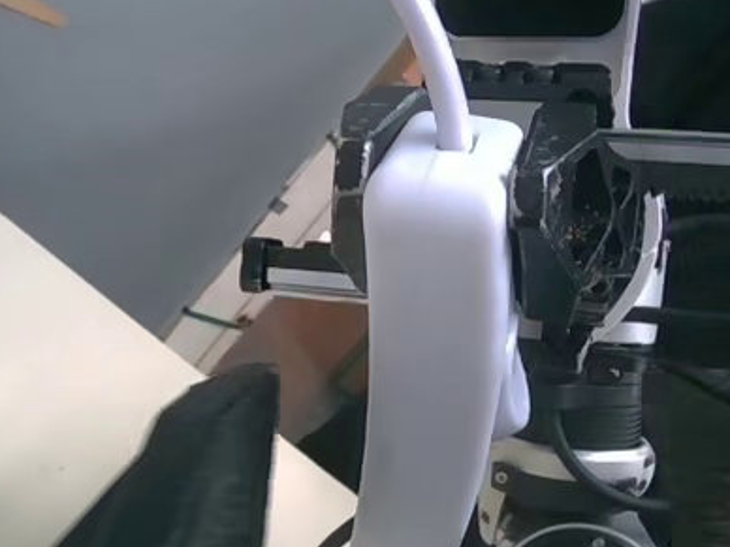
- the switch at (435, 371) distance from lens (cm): 8
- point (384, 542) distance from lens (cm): 10
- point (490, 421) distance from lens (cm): 9
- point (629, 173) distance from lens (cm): 13
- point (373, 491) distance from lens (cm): 9
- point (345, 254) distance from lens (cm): 9
